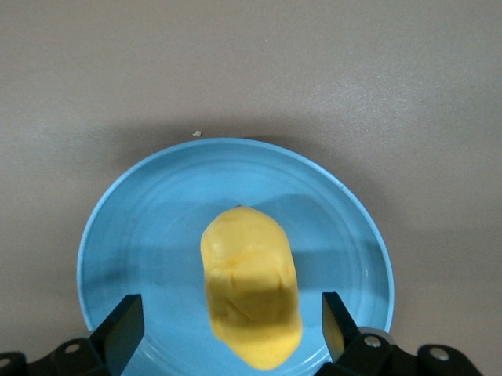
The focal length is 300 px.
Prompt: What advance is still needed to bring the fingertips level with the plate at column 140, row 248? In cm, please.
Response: 4.4 centimetres

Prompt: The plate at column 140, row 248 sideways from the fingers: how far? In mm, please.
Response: Left by 65 millimetres

